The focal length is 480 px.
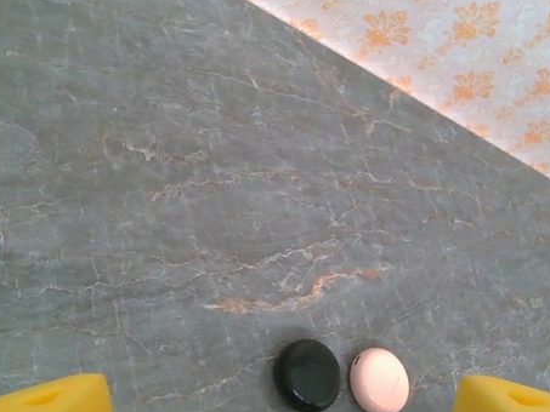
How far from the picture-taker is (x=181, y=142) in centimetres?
36.3

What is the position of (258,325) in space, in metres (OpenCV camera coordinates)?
(-0.012, 0.084, 0.332)

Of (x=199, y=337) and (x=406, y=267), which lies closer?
(x=199, y=337)

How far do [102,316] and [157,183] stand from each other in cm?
10.1

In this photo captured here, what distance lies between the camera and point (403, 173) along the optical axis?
1.638 feet

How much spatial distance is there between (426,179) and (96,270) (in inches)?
14.26

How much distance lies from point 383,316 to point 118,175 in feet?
0.788

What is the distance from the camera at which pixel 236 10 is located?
0.462 metres

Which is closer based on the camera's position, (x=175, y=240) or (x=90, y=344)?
(x=90, y=344)

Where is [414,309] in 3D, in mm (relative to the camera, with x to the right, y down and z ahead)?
(125, 93, 423)

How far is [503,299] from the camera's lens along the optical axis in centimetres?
50.2

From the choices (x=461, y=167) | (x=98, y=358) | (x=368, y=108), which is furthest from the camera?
(x=461, y=167)

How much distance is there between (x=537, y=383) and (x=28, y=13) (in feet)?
1.835

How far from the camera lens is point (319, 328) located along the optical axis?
1.181 feet

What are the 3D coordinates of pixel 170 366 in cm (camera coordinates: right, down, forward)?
(-6.4, 9.8, 28.8)

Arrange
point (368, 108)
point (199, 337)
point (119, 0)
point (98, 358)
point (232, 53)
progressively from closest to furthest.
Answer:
point (98, 358) < point (199, 337) < point (119, 0) < point (232, 53) < point (368, 108)

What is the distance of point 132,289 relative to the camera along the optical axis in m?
0.296

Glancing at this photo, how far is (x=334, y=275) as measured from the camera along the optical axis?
39.0 cm

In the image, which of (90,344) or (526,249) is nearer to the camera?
(90,344)

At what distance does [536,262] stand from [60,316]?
0.533 metres

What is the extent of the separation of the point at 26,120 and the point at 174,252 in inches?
4.98

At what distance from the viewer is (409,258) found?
1.472ft

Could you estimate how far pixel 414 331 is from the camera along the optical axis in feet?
1.352
